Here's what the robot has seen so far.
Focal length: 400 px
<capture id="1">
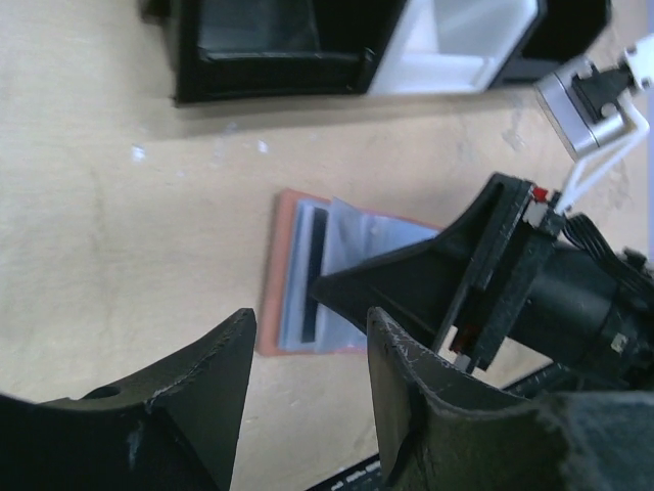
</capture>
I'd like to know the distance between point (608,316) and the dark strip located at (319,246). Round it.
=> ~16 cm
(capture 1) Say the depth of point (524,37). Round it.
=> ~28 cm
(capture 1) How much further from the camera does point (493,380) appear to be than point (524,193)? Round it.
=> ~23 cm
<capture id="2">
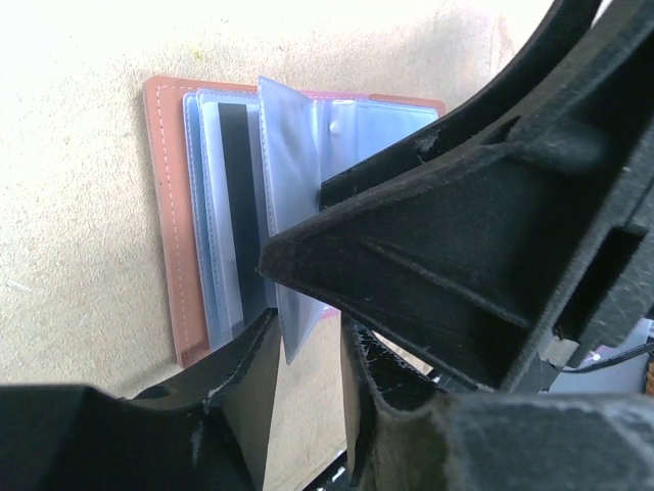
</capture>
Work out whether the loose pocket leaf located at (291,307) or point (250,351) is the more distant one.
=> the loose pocket leaf located at (291,307)
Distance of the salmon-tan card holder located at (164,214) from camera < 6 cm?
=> no
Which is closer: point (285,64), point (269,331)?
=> point (269,331)
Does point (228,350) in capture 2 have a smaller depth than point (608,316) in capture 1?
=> yes
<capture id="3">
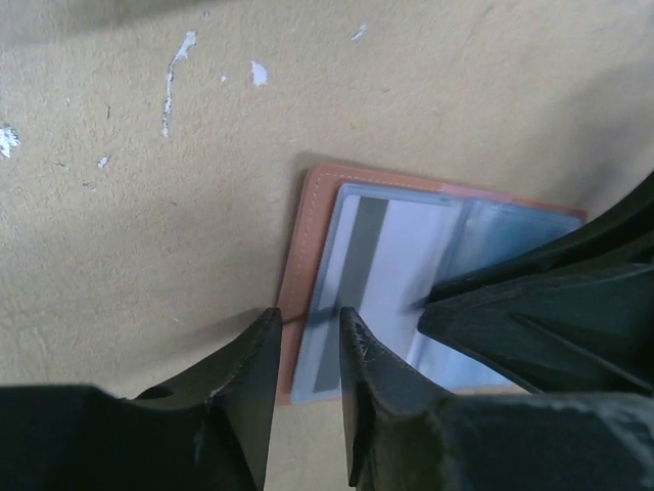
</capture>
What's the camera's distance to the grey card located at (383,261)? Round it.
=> ~16 cm
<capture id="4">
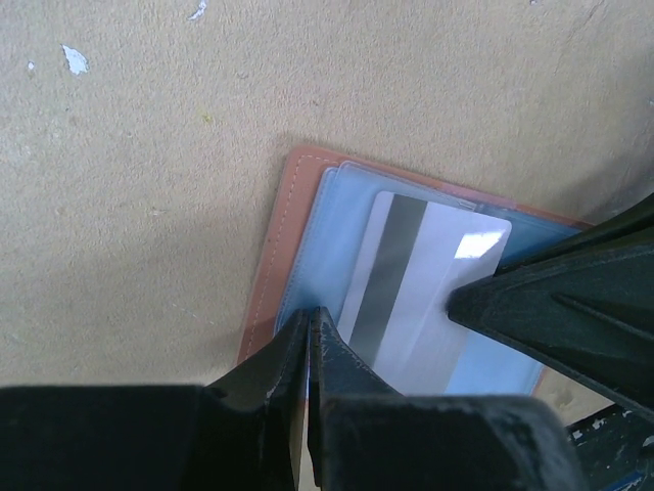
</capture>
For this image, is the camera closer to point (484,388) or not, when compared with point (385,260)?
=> no
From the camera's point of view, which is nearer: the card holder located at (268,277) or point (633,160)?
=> the card holder located at (268,277)
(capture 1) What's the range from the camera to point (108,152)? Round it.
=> ~20 cm
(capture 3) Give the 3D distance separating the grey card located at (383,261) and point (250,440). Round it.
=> ~9 cm
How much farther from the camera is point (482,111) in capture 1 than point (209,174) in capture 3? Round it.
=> 24 cm
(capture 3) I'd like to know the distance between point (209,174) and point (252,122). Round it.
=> ~2 cm
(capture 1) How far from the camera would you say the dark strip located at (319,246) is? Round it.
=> ~26 cm
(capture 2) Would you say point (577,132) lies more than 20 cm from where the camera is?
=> no
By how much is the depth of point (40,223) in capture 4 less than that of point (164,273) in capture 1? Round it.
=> 10 cm
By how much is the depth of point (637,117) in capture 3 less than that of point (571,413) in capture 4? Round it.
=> 3 cm
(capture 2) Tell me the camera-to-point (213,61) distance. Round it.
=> ~14 cm
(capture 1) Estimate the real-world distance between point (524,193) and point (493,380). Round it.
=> ~28 cm
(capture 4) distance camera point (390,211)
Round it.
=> ~14 cm
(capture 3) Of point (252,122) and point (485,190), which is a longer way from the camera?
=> point (485,190)
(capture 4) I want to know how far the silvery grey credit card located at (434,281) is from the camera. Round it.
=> ~16 cm
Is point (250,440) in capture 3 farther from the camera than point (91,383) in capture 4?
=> no
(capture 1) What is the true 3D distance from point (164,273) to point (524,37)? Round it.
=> ~29 cm
